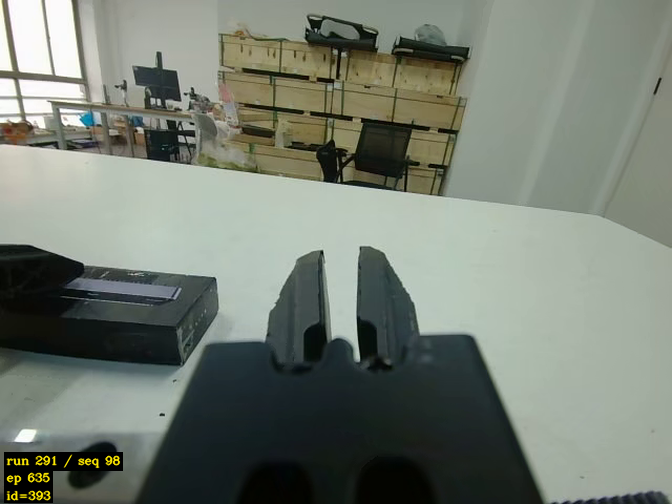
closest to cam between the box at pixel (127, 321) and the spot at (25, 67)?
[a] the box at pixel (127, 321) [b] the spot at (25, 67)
[a] the box at pixel (127, 321)
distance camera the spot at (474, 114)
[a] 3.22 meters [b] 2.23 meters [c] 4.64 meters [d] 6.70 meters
[b] 2.23 meters
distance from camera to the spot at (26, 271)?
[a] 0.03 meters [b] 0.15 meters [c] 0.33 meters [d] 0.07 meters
[b] 0.15 meters
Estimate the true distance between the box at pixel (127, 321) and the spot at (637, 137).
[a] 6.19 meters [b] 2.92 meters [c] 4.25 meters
[b] 2.92 meters
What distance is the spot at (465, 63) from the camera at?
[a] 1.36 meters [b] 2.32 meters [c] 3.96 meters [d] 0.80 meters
[b] 2.32 meters
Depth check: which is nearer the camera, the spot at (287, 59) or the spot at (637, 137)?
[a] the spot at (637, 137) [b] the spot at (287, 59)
[a] the spot at (637, 137)
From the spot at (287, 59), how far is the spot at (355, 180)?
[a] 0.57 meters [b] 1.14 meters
[b] 1.14 meters
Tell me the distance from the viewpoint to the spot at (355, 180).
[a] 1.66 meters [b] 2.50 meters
[b] 2.50 meters
